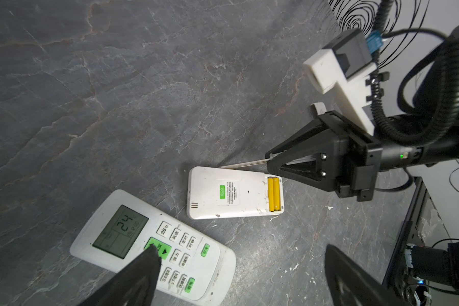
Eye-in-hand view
Is the face-down remote at 228,192 at a distance of at most 18 cm from the gripper's fingertips, in a straight line? Reply YES or NO. -> YES.
gripper right or left of the batteries at 274,194? -> Left.
